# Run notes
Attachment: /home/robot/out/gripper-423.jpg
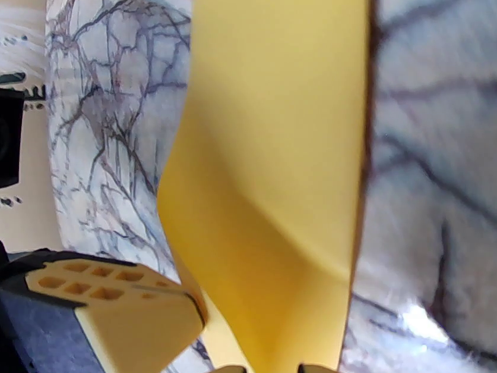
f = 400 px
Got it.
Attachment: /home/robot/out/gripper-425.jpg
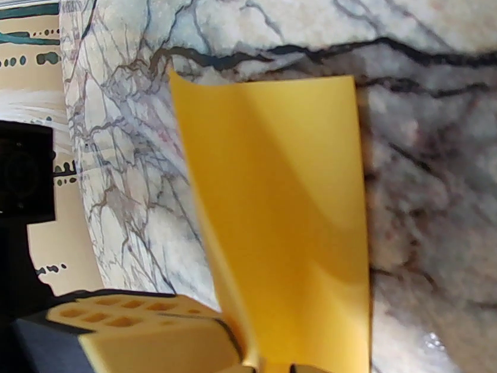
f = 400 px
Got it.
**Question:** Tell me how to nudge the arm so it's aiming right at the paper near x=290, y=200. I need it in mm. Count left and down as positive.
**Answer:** -2, -15

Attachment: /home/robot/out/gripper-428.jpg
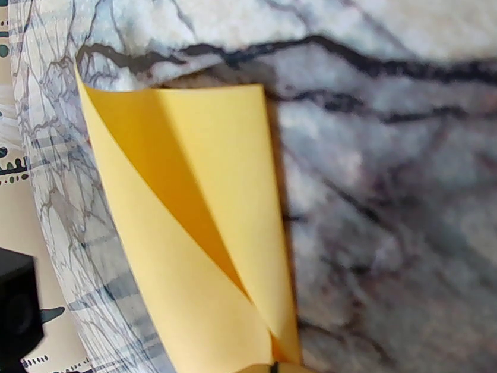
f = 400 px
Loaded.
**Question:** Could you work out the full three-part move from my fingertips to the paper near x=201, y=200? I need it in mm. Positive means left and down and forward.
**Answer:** 20, -31, 21

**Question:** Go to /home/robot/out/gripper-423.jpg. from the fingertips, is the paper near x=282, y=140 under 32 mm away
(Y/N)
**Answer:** N

